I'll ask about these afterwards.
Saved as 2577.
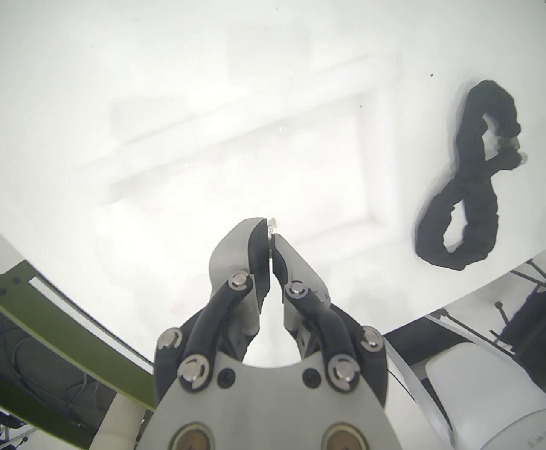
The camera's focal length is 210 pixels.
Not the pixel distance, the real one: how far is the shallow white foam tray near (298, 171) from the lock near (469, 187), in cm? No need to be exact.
21
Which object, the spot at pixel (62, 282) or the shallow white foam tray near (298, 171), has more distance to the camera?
spot at pixel (62, 282)
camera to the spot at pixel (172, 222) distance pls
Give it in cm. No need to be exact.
21
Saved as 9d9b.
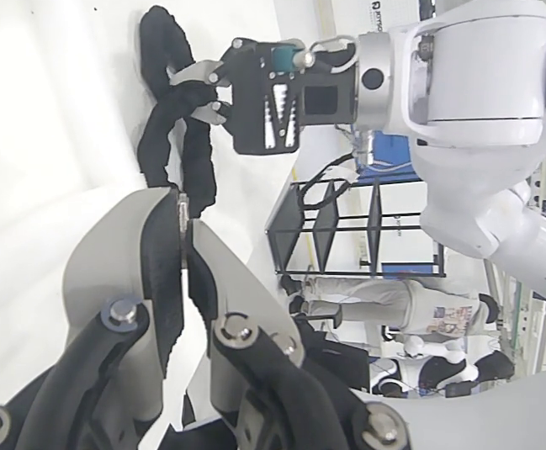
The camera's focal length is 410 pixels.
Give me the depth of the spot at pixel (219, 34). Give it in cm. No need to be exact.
52
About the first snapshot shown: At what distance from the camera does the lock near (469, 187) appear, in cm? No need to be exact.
22
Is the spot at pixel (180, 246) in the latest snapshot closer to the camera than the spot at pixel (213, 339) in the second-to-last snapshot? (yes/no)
No.
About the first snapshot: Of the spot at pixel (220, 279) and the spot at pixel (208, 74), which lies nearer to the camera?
spot at pixel (220, 279)
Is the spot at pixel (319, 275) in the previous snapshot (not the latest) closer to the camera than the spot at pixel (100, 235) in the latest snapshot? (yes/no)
No.
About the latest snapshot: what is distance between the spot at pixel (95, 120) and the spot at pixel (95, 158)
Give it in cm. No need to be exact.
3
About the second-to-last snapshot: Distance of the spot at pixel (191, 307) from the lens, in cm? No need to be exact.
27
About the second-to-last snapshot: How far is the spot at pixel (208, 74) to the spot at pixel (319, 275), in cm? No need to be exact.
25
